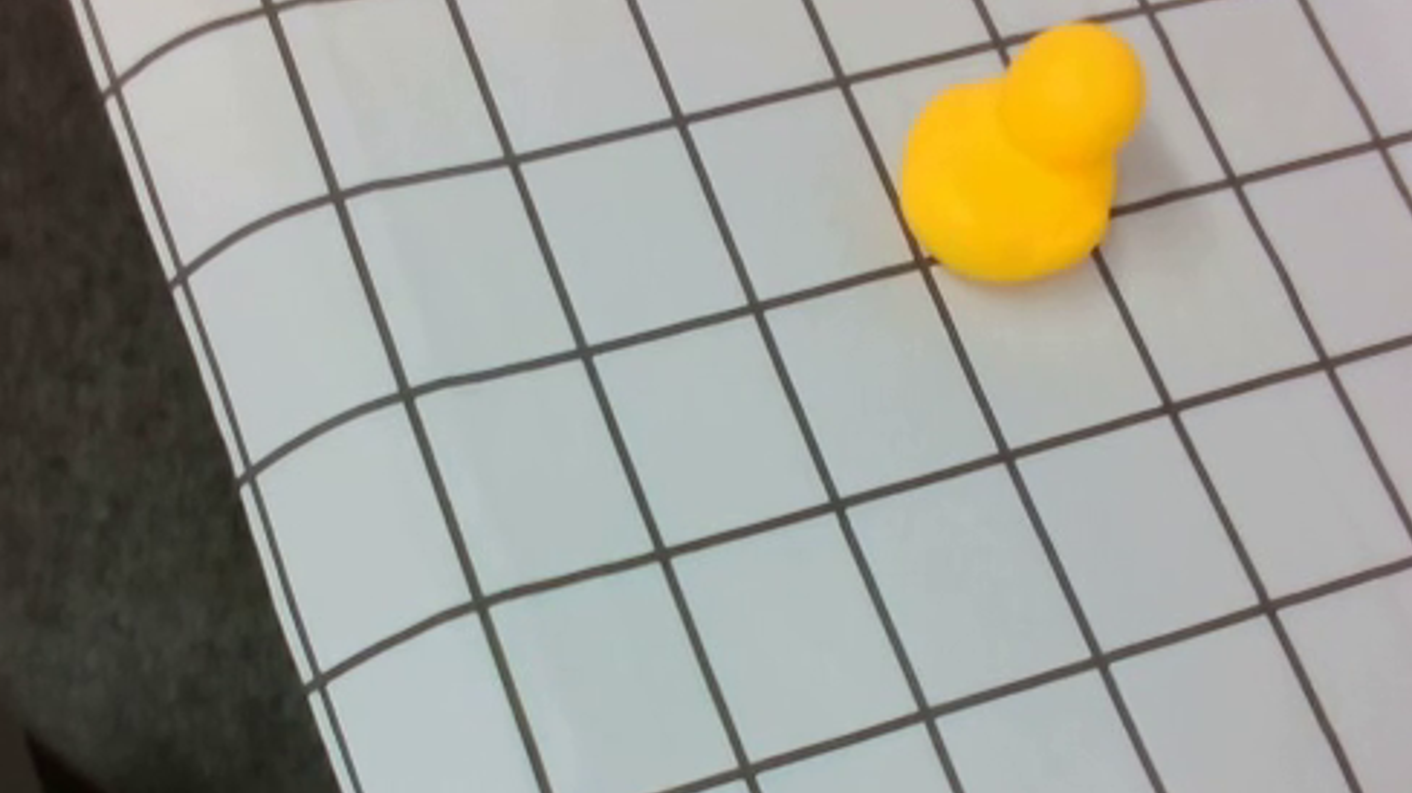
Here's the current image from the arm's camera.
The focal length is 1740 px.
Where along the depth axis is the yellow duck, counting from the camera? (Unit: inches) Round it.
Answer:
About 15 inches from the camera.
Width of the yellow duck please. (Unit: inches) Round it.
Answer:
About 2 inches, judging by the image.
